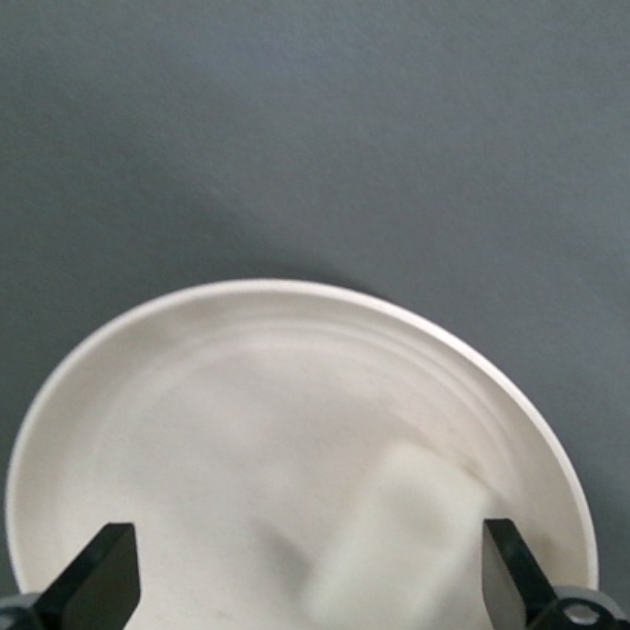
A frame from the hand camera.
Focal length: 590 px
The distance separating the plate at (162, 408) from the fingertips is 3in.
Depth-wise, along the approach, the bun at (391, 556) lies in front of the fingers by 2in.
Compared with the fingertips, the bun at (391, 556) sits off to the side by 1in right.
